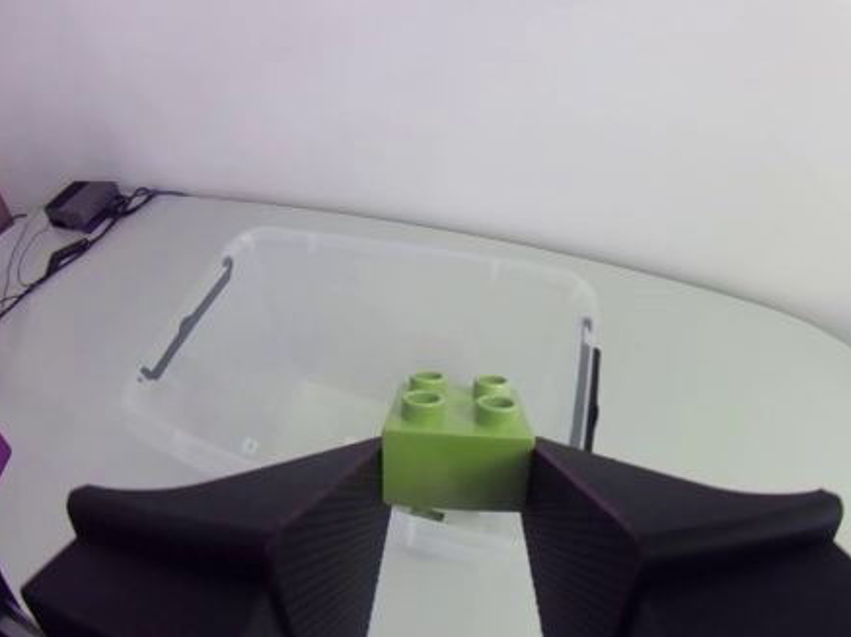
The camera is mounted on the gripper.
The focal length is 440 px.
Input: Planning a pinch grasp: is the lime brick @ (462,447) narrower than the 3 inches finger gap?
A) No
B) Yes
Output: B
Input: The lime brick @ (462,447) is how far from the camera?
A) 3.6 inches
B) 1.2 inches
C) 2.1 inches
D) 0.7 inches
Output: A
